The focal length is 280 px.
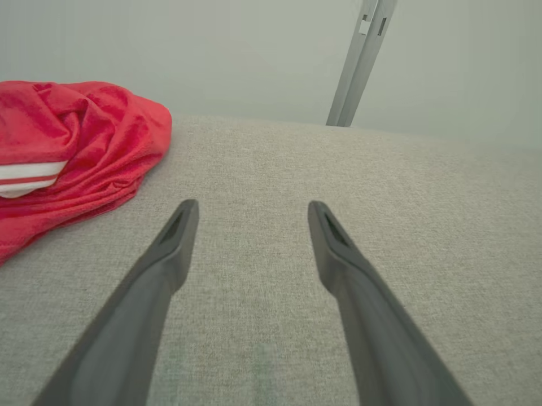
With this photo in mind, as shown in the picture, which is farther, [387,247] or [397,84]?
[397,84]

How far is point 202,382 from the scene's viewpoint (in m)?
0.14

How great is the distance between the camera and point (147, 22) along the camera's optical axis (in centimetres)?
54.5

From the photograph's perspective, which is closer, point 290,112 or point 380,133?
point 380,133

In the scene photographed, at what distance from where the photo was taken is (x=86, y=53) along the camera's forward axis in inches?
22.15

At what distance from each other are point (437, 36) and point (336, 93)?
0.821ft

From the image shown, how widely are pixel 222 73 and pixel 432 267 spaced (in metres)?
0.59

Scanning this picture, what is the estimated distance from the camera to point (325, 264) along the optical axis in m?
0.09

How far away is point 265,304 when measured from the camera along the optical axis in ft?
0.60

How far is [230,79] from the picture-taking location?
2.123 ft

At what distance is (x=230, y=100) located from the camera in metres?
0.68

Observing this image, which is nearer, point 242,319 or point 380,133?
point 242,319

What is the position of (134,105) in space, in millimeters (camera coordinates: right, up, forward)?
(-125, 90, 237)

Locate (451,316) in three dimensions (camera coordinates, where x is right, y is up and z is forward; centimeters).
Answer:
(12.4, -7.8, 20.2)

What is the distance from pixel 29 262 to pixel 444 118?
0.93 meters

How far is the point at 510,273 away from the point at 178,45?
26.39 inches

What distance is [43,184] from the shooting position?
0.17m
